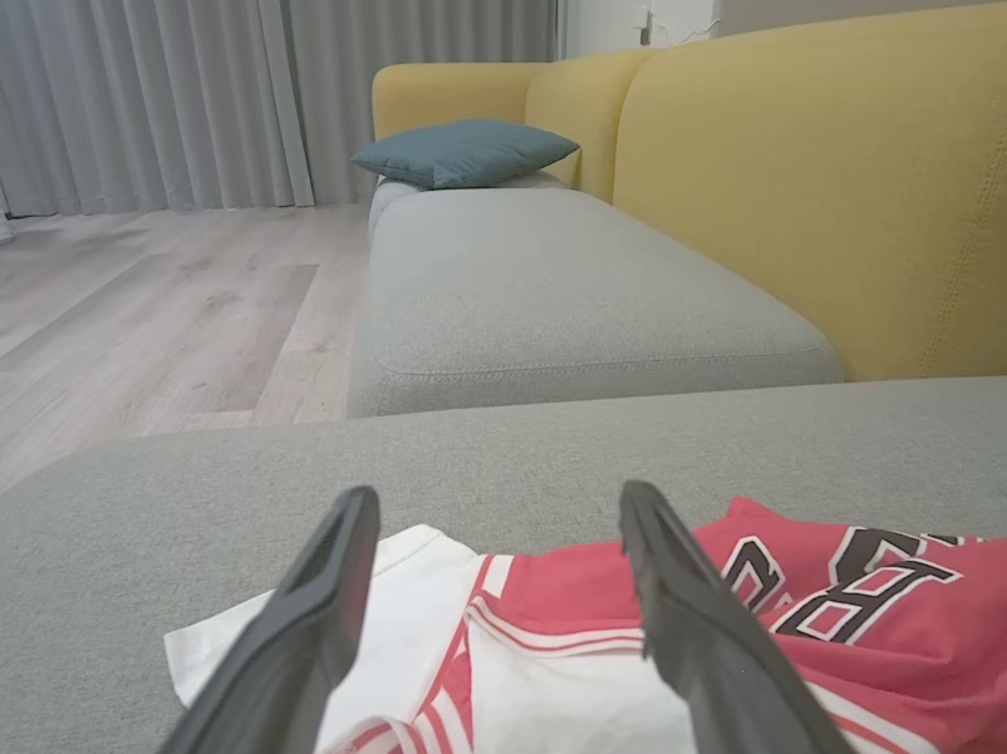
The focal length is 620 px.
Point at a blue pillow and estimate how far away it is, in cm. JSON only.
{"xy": [476, 151], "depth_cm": 161.3}
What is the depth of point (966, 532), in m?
0.31
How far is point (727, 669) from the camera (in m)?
0.07
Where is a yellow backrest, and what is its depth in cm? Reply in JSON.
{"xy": [944, 167], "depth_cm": 59.1}
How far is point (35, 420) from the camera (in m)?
1.25
